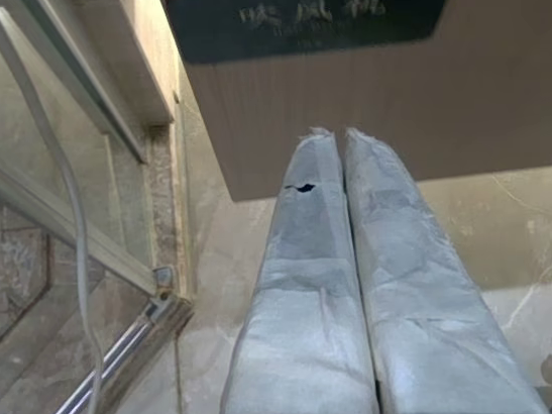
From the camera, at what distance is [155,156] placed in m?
0.638

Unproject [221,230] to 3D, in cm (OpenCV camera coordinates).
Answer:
(-5.6, 2.4, 66.0)

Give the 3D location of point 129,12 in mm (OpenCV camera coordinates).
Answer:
(-109, -144, 477)

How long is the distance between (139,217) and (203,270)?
8.8cm

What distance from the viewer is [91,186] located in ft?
1.486

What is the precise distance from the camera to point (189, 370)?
2.032 ft

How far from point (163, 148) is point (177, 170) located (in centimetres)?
2.5

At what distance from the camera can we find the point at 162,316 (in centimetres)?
58.8

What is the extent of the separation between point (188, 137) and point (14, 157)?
14.98 inches

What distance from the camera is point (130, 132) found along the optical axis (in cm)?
58.4

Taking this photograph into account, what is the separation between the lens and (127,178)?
0.584 meters

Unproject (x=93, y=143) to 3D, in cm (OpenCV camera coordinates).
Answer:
(-13.8, -4.7, 48.5)

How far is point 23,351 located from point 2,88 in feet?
1.206

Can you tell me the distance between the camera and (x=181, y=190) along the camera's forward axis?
25.45 inches

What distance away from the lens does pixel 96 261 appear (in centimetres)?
42.3

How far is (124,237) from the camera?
530mm
